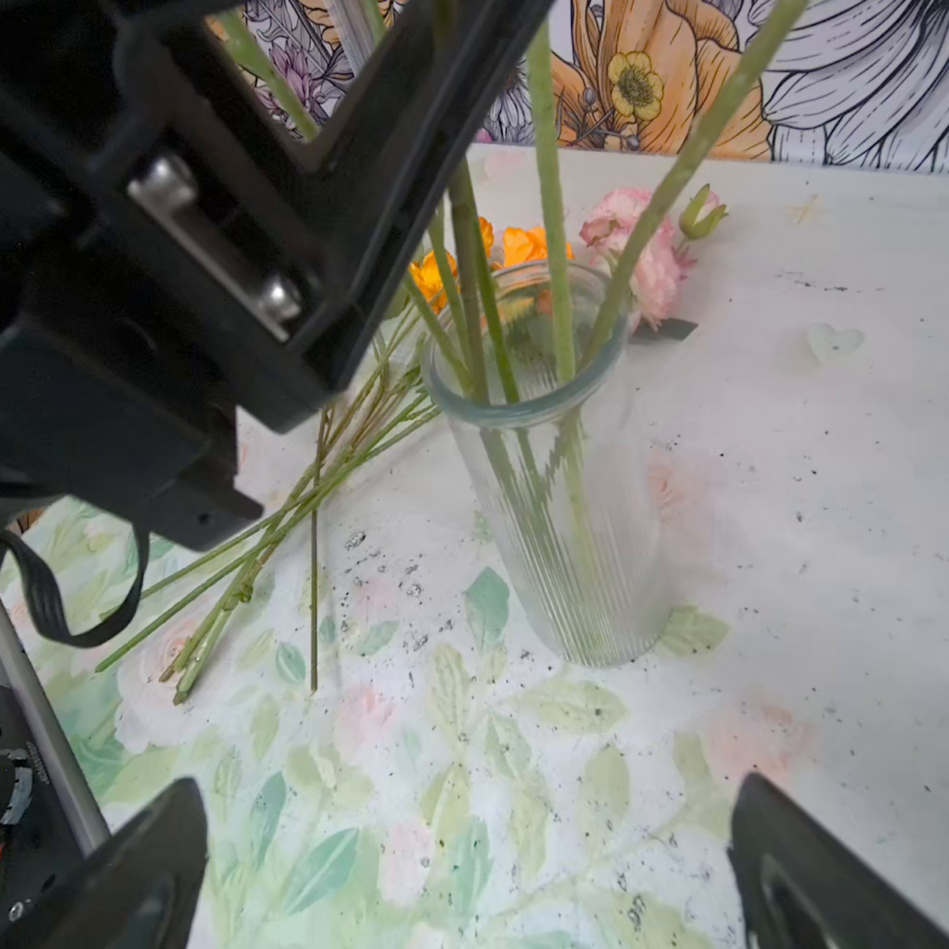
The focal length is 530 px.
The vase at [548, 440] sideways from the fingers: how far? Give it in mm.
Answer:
right by 27 mm
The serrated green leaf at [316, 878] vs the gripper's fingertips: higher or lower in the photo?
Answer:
lower
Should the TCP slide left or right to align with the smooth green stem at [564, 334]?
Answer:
right
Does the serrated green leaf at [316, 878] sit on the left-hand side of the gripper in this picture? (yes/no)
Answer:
yes
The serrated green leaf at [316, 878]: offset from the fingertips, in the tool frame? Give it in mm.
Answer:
left by 83 mm, then down by 225 mm, then forward by 118 mm
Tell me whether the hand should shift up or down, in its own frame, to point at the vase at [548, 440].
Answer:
up
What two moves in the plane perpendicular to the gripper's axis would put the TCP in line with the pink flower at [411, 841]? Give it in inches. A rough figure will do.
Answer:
left by 1 in, then down by 8 in
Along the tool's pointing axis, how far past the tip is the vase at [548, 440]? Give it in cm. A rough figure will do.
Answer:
about 9 cm
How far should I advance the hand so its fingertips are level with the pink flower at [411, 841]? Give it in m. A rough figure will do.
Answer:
about 0.12 m
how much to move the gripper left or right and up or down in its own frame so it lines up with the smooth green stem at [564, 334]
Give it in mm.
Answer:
right by 36 mm, then up by 53 mm
